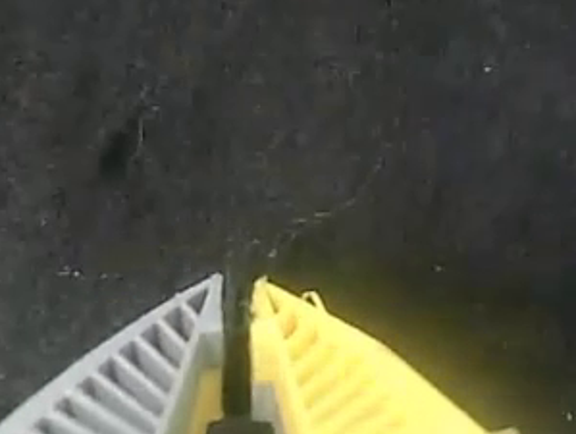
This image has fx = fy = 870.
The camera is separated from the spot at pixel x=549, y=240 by 14.5 cm.
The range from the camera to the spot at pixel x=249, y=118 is 15.7 cm.
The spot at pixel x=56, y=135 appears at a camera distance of 16.2 cm.
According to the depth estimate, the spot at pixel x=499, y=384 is 14.7 cm from the camera.
